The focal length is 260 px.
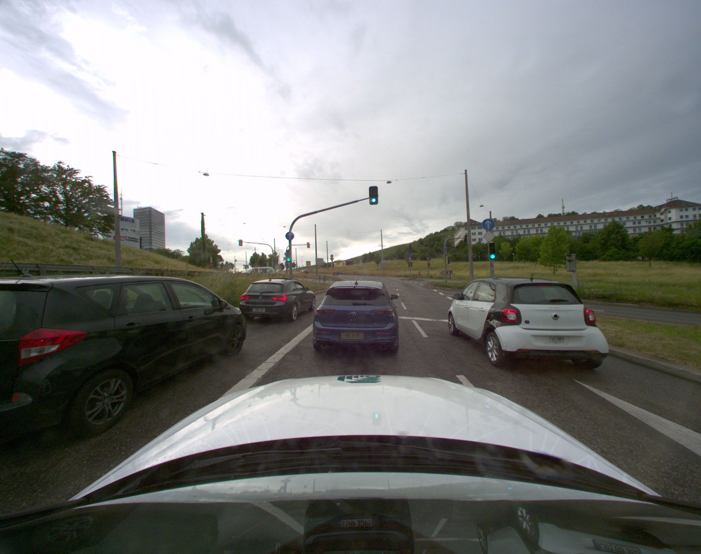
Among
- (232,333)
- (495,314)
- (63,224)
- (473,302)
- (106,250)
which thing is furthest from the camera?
(63,224)

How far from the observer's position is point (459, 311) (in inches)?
247

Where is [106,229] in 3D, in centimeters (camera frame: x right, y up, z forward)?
(-3554, 647, 3747)

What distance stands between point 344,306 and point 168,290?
9.01 ft

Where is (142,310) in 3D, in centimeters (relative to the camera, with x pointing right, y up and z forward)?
(-285, -46, 351)

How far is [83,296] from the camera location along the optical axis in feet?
8.55

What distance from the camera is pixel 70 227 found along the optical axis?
3681 cm

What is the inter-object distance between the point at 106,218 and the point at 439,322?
165ft

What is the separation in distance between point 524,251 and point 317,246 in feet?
176

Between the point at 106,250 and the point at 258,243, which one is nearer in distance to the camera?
the point at 106,250

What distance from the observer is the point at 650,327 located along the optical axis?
296 inches

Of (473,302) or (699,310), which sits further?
(699,310)

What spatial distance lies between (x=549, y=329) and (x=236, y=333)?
5.62 meters

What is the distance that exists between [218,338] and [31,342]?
2.48m

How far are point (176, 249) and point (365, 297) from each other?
77519 mm

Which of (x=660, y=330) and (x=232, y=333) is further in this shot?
(x=660, y=330)

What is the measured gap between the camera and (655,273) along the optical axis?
3478cm

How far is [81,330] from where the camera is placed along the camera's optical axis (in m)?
2.49

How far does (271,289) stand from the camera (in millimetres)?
8402

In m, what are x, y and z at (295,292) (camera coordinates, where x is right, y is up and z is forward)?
(-2.14, -0.58, 9.43)

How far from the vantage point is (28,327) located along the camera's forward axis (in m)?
2.37

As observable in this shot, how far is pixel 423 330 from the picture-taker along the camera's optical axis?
24.5ft

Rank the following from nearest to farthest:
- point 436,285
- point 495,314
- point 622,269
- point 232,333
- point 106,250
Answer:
1. point 495,314
2. point 232,333
3. point 436,285
4. point 106,250
5. point 622,269
